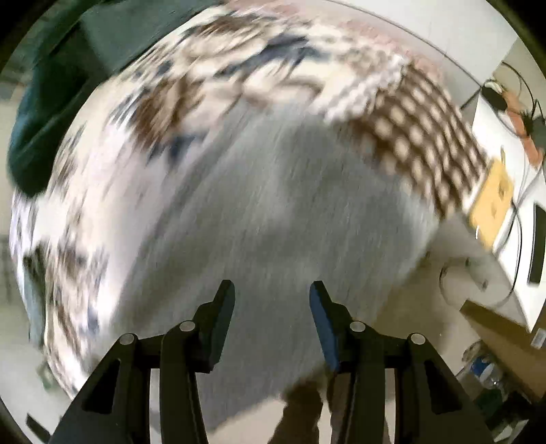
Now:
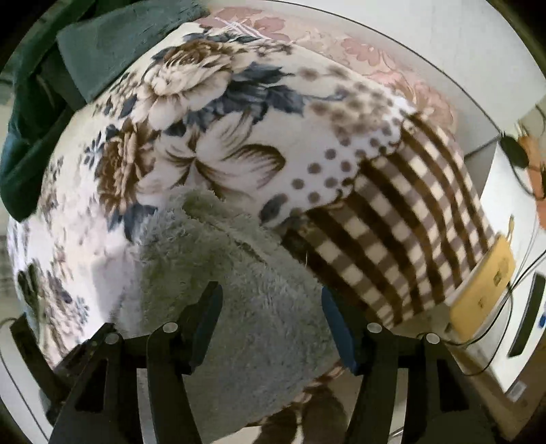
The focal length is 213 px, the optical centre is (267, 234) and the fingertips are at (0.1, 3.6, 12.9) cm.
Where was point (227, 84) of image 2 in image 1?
[263, 46]
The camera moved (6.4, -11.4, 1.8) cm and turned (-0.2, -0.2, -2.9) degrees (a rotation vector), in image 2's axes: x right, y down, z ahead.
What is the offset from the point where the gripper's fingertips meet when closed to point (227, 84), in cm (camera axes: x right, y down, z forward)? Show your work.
Same point in image 1: (263, 46)
Lens distortion: too large to triangulate
Depth ≈ 23.3 cm
Right of the camera ≈ -5.5 cm
Down from the camera ≈ -20.5 cm
From the fingertips = (right, down, depth) − fingertips = (-5.5, -20.5, 23.3) − (0.1, 3.6, 12.9) = (-5.6, -24.1, 10.4) cm
Would the fingertips close on that exact spot? no
